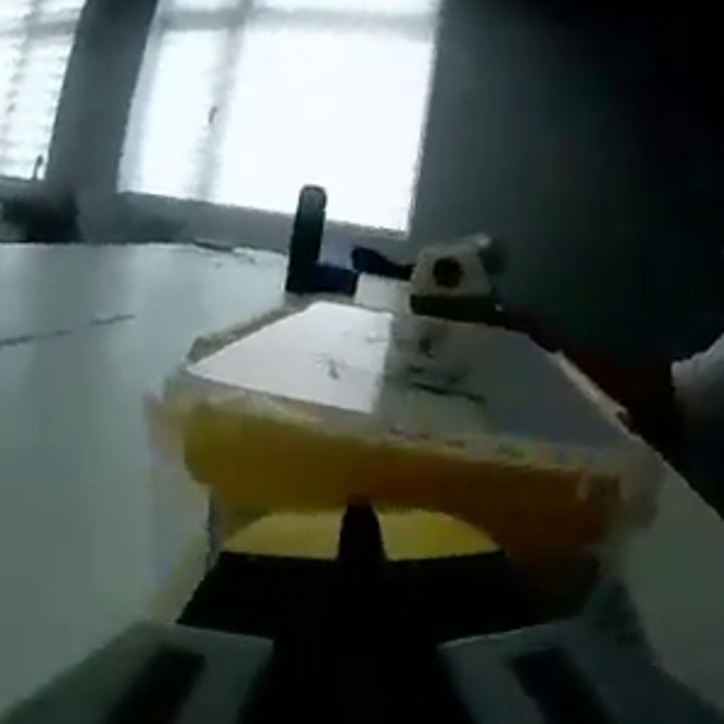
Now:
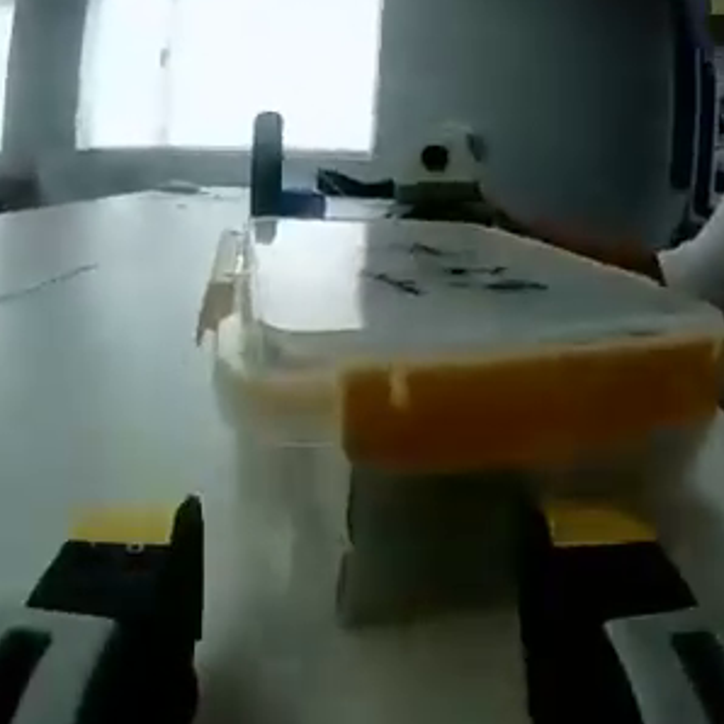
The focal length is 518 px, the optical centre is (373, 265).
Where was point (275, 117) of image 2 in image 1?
[319, 192]
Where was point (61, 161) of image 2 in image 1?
[103, 200]
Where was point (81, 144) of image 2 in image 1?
[124, 186]
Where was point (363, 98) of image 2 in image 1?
[404, 178]
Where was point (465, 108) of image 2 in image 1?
[501, 200]
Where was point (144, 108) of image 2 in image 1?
[190, 161]
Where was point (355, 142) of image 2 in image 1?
[394, 221]
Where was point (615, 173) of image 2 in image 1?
[644, 275]
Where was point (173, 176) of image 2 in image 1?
[212, 232]
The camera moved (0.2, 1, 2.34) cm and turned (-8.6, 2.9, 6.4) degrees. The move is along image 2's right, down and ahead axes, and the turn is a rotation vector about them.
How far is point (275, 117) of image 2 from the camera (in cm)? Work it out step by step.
Same point in image 1: (319, 192)
Lens distortion: small
With the camera's turn undone = (319, 192) rotated by (8.6, -2.9, -6.4) degrees = (278, 118)
Shift in x = 278 - 275 = 3 px, too small to triangulate
Estimated depth: about 101.7 cm
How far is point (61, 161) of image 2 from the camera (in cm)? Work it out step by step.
Same point in image 1: (103, 200)
Lens distortion: too large to triangulate
Estimated depth: about 266.5 cm
